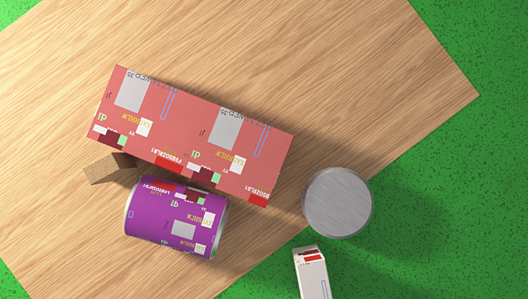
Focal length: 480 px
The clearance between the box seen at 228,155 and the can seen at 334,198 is 4 centimetres.
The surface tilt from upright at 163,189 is 38 degrees.
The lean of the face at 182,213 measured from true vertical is 74 degrees.
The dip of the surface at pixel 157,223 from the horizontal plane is 11 degrees.
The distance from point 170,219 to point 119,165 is 8 centimetres.
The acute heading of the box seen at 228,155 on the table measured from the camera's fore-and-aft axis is 67 degrees.
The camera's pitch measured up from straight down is 1 degree.
